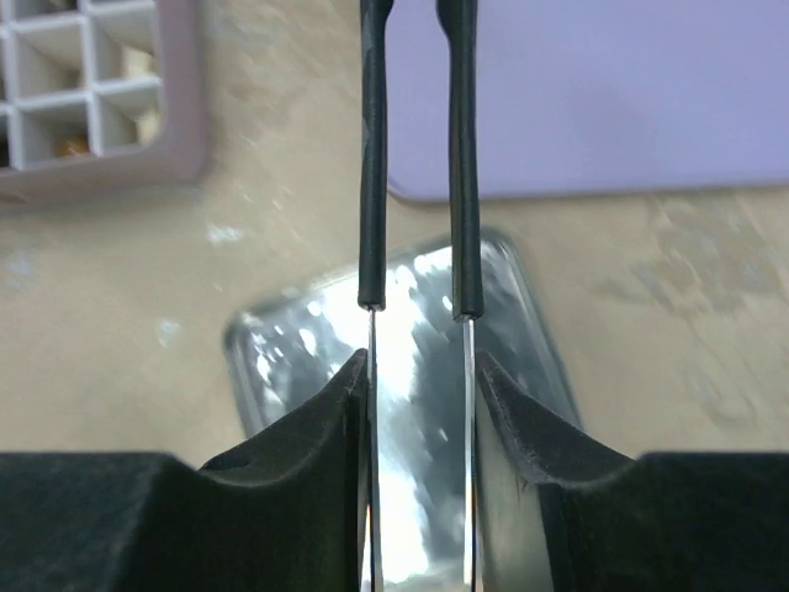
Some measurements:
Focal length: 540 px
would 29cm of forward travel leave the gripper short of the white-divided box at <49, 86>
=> No.
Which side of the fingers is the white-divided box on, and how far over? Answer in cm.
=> The sideways correction needed to align the end effector with the white-divided box is 23.2cm left.
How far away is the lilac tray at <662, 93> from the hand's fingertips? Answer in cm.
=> Measured at the fingertips, my distance to the lilac tray at <662, 93> is 28.3cm.
